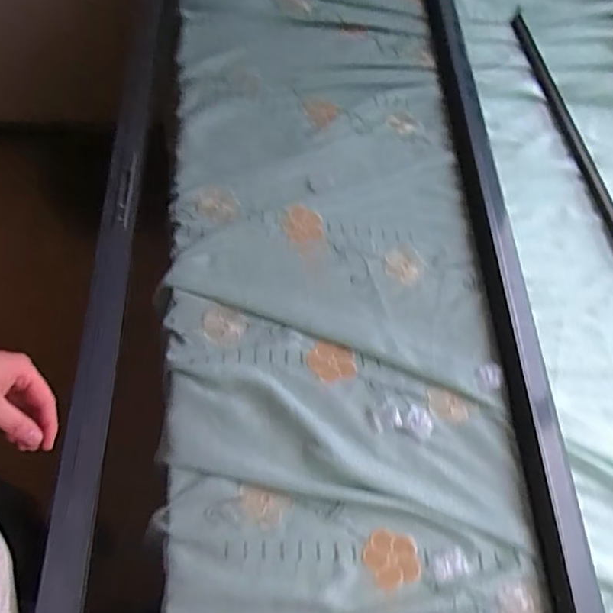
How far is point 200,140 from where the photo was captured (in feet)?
2.82

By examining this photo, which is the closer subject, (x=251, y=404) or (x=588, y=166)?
(x=251, y=404)

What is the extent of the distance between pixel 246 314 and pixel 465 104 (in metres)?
0.53

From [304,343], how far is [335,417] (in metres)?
0.10

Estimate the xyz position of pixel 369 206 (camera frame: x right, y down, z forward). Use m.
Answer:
(0.094, -0.153, 0.864)

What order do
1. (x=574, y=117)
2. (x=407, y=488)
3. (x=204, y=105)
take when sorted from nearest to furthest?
(x=407, y=488), (x=204, y=105), (x=574, y=117)

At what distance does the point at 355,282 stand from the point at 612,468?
390 mm

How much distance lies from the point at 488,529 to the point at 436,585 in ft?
0.29

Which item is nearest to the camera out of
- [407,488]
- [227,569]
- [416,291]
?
[227,569]

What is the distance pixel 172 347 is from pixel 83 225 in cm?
101.6

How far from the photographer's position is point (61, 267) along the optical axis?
5.296 feet

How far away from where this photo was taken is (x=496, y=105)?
3.241 feet

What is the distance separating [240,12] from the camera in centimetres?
100.2

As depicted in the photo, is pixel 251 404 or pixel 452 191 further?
pixel 452 191

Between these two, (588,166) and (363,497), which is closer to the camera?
(363,497)

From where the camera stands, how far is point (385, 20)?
3.428ft

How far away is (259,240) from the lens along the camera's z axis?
78.6cm

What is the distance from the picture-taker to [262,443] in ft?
2.15

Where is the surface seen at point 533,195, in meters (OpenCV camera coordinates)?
(0.351, -0.172, 0.894)

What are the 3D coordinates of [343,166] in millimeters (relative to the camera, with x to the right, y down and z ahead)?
(58, -220, 891)

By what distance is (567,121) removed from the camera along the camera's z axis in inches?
38.73

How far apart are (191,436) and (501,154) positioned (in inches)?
26.08

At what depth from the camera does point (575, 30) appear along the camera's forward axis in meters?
1.08
